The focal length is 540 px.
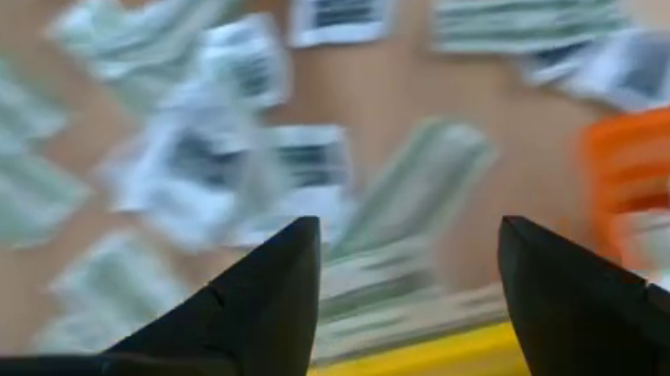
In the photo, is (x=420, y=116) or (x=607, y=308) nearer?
(x=607, y=308)

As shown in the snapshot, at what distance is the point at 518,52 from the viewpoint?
242mm

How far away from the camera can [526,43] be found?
0.792ft

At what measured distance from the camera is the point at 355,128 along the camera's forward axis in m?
0.24

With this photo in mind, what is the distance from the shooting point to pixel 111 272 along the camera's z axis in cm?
23.1

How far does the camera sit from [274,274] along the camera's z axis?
0.08 metres

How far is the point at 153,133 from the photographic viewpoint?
255mm

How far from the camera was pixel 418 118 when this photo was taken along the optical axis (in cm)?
23.8

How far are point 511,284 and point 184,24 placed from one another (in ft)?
0.79

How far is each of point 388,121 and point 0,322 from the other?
18.2 cm

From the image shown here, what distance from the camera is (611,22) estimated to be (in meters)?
0.24

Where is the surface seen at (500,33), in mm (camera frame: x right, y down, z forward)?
(79, -74, 249)

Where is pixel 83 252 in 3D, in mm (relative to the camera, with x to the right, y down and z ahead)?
(-108, 27, 240)

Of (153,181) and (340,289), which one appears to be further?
(153,181)

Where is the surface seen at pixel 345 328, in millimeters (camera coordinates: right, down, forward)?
(4, 51, 201)

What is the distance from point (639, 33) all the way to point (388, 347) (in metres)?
0.18

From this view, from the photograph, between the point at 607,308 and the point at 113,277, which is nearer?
the point at 607,308

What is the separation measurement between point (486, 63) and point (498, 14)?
30 millimetres

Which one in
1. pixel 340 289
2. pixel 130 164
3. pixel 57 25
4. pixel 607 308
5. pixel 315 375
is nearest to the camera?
pixel 607 308

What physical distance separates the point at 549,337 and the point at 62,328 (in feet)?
0.66

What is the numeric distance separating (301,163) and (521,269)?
0.15 m

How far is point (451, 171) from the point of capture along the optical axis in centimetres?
22.4

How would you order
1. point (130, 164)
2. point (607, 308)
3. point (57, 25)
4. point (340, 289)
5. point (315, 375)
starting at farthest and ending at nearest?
1. point (57, 25)
2. point (130, 164)
3. point (340, 289)
4. point (315, 375)
5. point (607, 308)
